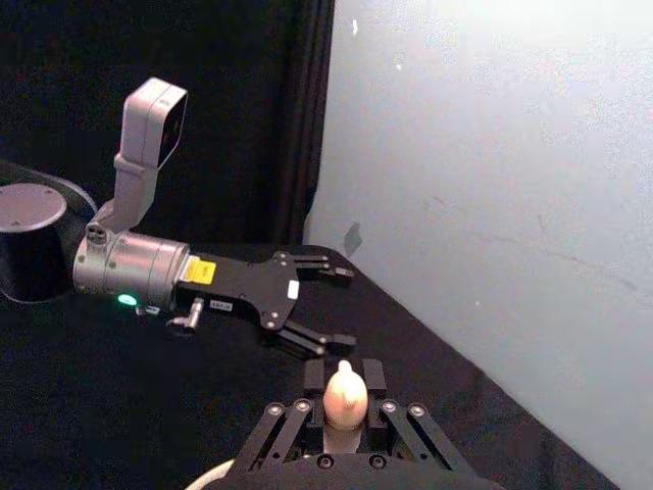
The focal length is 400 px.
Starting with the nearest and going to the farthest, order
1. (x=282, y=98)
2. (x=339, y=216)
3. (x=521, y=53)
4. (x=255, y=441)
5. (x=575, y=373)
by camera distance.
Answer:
(x=255, y=441)
(x=575, y=373)
(x=521, y=53)
(x=339, y=216)
(x=282, y=98)

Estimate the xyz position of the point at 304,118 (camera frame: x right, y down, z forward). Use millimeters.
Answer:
(-45, -288, 916)

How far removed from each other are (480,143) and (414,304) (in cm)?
26.3

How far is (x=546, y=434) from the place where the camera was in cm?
41.0

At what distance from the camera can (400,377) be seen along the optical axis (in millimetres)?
471

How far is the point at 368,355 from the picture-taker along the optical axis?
1.654ft

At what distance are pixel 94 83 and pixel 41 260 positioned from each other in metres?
0.624

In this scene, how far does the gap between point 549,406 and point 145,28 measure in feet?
2.982

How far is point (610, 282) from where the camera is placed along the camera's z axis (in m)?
0.374

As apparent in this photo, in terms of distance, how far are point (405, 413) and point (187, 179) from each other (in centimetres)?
86.3

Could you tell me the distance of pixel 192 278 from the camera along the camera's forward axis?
12.70 inches

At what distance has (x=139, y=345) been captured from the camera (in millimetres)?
446

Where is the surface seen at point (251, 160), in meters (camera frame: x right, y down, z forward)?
(-0.171, -0.199, 0.945)

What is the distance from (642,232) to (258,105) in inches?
30.20

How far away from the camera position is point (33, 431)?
0.317m

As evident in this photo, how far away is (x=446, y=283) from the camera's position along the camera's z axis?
1.879ft

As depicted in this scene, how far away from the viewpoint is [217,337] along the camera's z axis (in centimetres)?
49.0

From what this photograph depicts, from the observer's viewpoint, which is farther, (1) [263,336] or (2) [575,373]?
(2) [575,373]

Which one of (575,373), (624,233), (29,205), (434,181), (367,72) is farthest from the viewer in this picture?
(367,72)

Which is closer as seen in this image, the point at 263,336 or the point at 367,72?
the point at 263,336

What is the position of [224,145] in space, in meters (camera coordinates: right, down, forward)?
(-0.225, -0.226, 0.908)

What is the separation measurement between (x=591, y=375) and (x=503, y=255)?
0.155 meters
